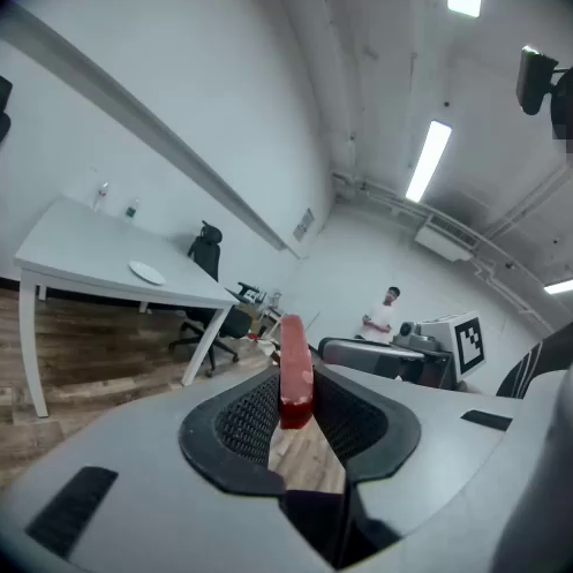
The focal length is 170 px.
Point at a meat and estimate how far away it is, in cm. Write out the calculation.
Location: (293, 374)
Edges: (279, 372), (313, 372)
Span in pixels = 313 - 279 = 34 px
Actual span: about 2.0 cm
Depth = focal length * actual span / span in pixels = 170 * 2.0 / 34 = 10.0 cm
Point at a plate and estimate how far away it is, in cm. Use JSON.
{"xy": [145, 273], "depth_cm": 57.8}
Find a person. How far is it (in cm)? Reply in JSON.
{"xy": [381, 317], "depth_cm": 250.8}
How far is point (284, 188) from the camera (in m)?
2.06
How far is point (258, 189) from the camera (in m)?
1.75
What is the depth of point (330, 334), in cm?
317.2
